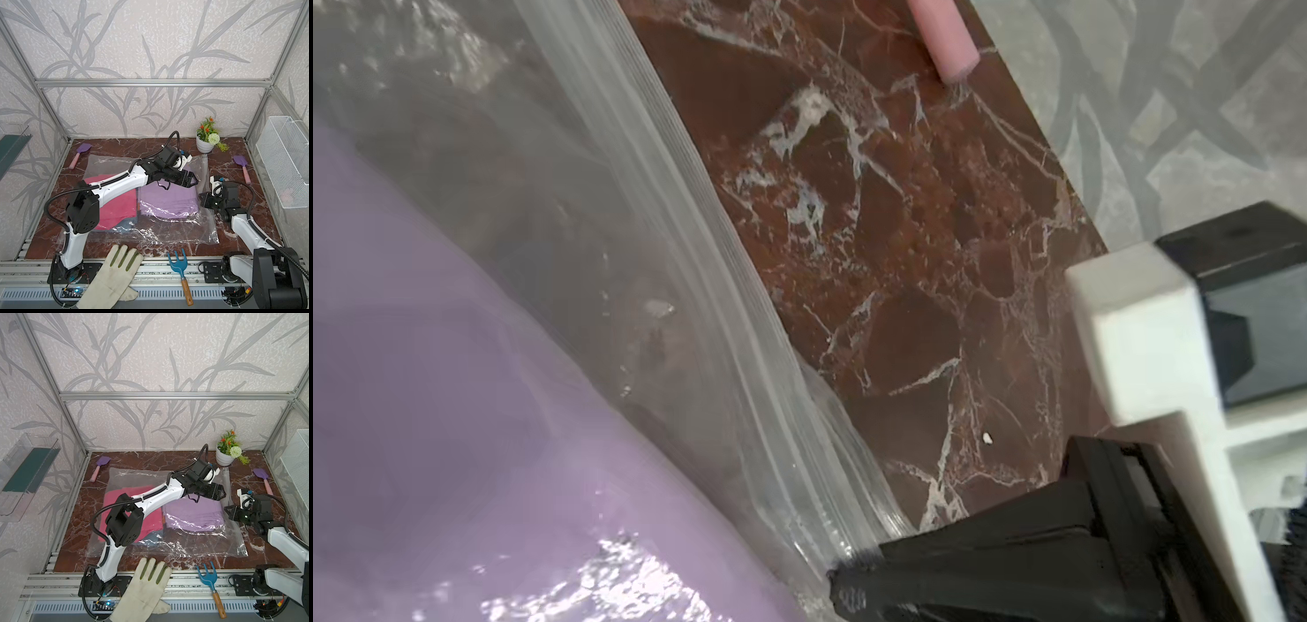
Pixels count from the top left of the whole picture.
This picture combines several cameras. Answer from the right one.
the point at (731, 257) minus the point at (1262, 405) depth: 16 cm
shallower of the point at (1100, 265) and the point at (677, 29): the point at (1100, 265)
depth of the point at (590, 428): 18 cm
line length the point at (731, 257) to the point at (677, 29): 10 cm
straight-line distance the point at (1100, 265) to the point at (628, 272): 18 cm
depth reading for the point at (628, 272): 25 cm
